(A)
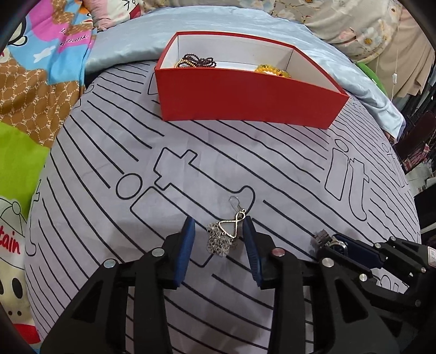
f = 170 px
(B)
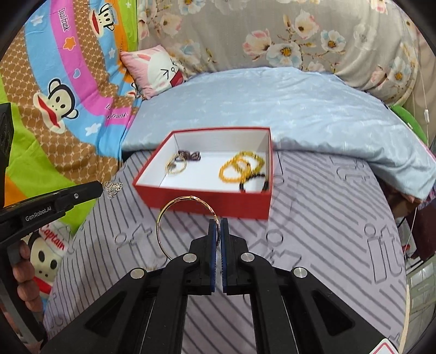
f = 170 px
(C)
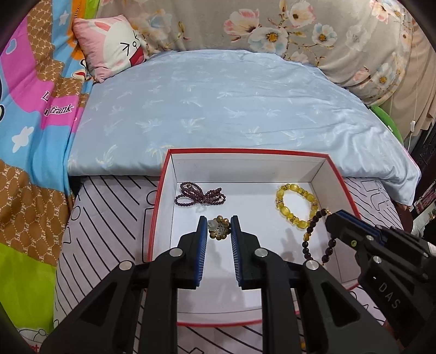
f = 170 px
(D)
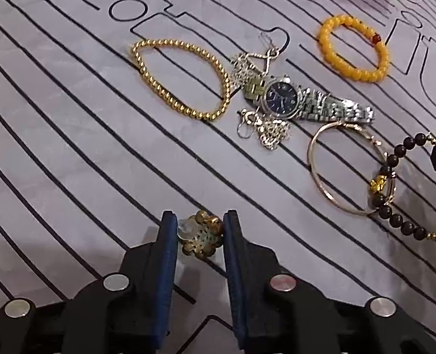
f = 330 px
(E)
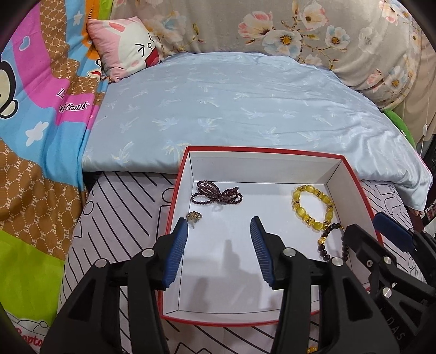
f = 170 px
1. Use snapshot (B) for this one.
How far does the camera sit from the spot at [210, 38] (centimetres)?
75.0
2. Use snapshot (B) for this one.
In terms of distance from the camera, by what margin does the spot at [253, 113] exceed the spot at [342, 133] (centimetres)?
11.2
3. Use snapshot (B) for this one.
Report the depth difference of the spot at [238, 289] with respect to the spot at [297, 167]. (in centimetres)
-25.9
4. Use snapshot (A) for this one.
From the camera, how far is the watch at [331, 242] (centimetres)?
11.3
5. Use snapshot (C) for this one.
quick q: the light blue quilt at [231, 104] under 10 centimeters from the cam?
No
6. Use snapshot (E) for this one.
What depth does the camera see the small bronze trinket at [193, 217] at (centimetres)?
20.0
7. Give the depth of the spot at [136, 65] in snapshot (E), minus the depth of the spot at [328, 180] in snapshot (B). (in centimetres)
25.9
